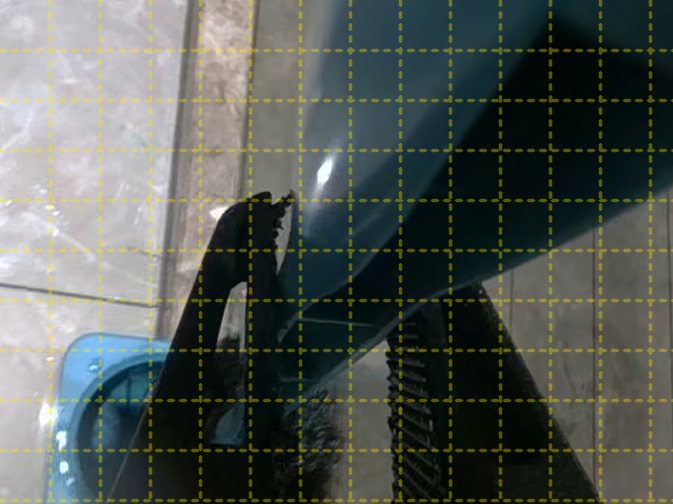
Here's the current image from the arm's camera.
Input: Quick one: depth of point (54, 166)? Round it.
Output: 21 in
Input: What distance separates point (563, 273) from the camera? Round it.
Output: 25 in
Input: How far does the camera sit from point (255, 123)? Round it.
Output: 21 in
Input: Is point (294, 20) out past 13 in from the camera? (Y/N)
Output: Y
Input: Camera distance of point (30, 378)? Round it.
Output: 19 in
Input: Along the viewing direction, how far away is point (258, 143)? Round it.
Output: 21 in
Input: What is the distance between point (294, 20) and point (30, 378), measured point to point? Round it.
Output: 12 in
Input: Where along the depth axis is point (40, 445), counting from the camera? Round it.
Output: 19 in
